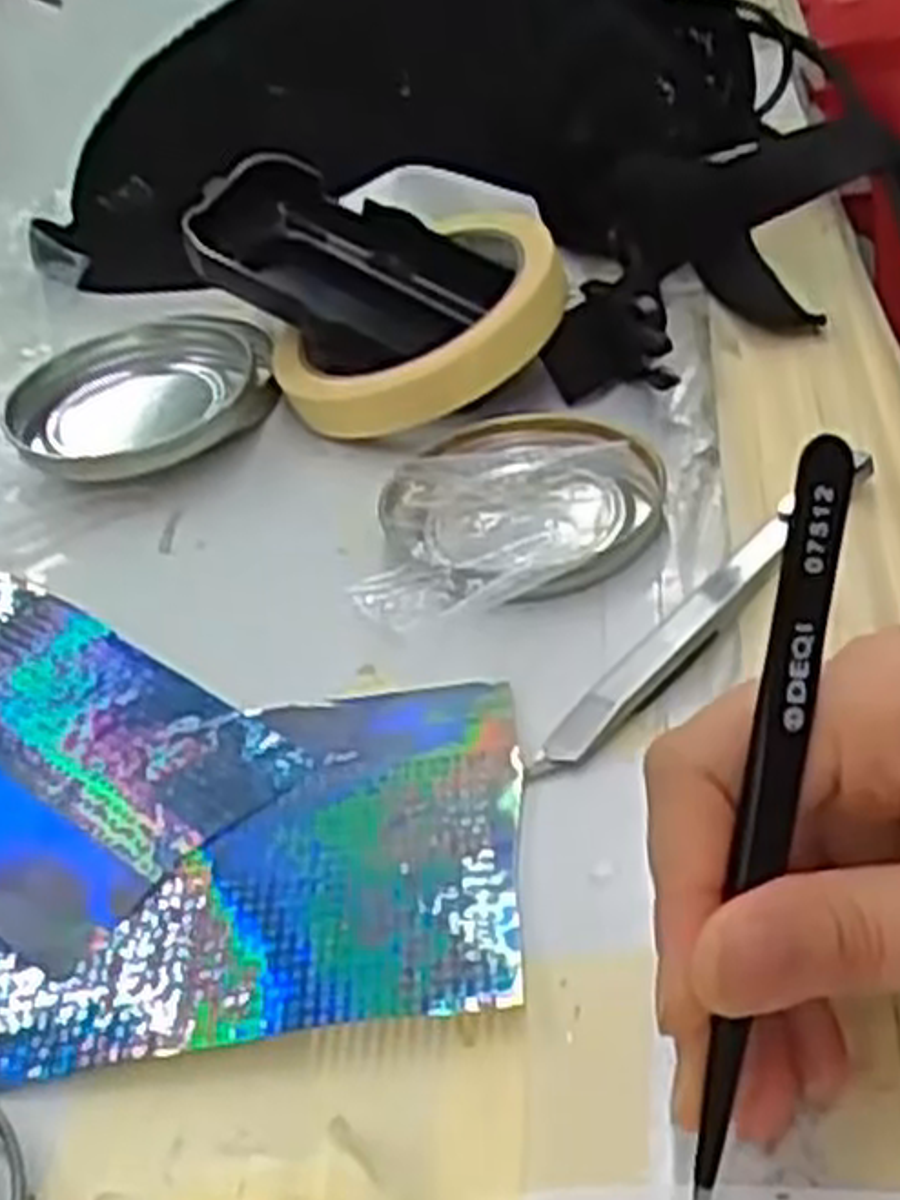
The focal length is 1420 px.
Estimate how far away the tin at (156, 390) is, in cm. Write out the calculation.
Endpoints: (11, 443), (272, 357)
Actual size ≈ 8.9 cm
Size in pixels = √((272 − 11)² + (443 − 357)²) = 275 px
Depth = focal length × actual size ÷ size in pixels = 1420 × 8.9 ÷ 275 = 46.0 cm
